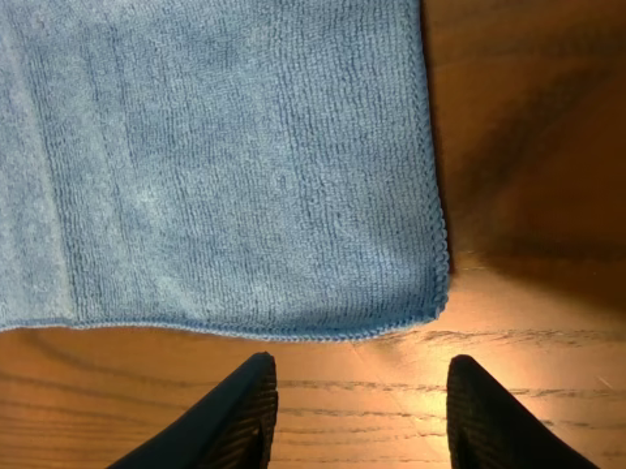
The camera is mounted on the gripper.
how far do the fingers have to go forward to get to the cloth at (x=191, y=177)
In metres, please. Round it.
0.07

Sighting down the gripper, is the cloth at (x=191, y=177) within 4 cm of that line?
No

